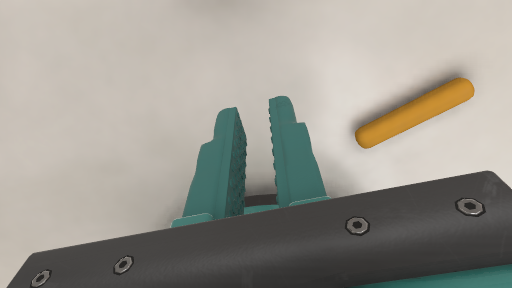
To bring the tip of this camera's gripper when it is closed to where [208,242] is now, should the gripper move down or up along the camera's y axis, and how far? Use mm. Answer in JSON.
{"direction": "down", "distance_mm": 34}

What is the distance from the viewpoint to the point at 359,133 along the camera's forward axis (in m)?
0.475

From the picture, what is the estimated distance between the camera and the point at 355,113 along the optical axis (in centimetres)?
47.9

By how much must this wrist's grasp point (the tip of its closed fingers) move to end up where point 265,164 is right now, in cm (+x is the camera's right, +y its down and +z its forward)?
(1.7, 5.0, 38.5)

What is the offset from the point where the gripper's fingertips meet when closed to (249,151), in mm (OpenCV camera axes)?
(-12, 26, 368)

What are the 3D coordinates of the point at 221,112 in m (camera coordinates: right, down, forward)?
(-0.017, -0.015, 0.145)

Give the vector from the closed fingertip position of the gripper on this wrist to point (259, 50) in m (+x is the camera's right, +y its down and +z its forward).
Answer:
(0.004, -0.120, 0.268)

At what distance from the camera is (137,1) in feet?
1.254

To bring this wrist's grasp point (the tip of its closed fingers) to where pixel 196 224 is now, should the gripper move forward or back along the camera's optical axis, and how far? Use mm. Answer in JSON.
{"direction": "back", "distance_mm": 83}

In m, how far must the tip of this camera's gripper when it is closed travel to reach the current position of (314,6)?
0.300

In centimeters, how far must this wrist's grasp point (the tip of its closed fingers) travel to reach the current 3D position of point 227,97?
31.8

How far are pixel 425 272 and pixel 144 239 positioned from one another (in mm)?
58

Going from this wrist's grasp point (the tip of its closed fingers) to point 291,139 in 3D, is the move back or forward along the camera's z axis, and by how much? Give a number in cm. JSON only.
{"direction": "back", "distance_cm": 4.2}

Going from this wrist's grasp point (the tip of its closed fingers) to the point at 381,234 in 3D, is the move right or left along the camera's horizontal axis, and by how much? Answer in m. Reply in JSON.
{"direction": "right", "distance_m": 0.023}

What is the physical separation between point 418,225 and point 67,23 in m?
0.478

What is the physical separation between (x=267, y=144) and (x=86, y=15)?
32.2cm

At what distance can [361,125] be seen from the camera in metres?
0.492

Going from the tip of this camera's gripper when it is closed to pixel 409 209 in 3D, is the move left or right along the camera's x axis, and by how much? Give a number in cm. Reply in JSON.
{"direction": "right", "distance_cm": 3.0}

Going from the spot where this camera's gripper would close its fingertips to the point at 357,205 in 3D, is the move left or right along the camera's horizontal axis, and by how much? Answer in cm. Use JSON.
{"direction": "right", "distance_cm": 2.1}

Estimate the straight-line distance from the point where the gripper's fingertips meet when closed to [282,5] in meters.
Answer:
0.291
